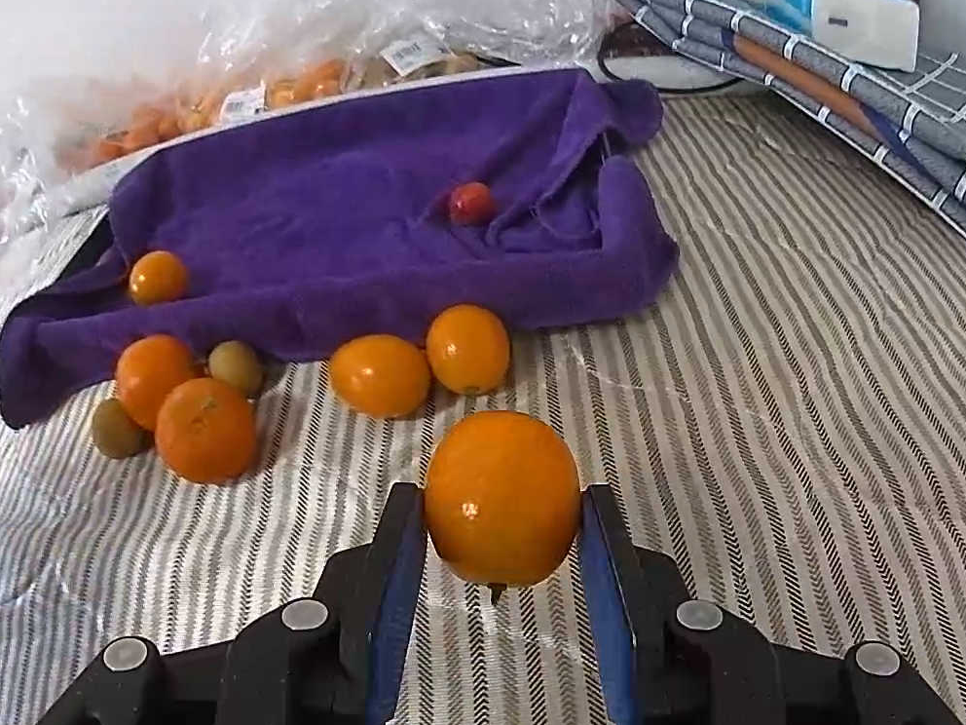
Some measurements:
Measure the width of the smaller orange located at column 502, row 497 from the image. Somewhere near 3.0 cm.
Which is nearest the camera out of the tiny red fruit located at column 468, row 203 and the smaller orange located at column 502, row 497? Looks like the smaller orange.
Seen from the camera, which is farther off, the bed located at column 880, row 368 or the purple towel located at column 345, row 232? I think the purple towel.
